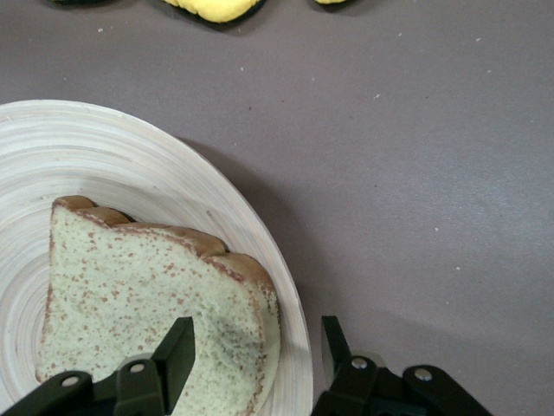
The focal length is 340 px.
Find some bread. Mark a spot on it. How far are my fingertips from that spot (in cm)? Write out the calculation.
Where the fingertips would meet: pixel (257, 331), depth: about 16.4 cm
Bread: pixel (125, 276), depth: about 17.1 cm
Ahead = object depth - fingertip depth = 17.1 - 16.4 = 0.7 cm
Right of the fingertips: about -6.8 cm
Down from the fingertips: about -2.5 cm
Straight-line distance = sqrt(ahead^2 + right^2 + down^2) = sqrt(0.7^2 + (-6.8)^2 + (-2.5)^2) = 7.3 cm
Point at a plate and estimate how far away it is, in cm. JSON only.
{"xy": [62, 147], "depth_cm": 17.3}
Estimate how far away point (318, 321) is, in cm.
20.6
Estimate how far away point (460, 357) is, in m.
0.194
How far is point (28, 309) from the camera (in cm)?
21.8
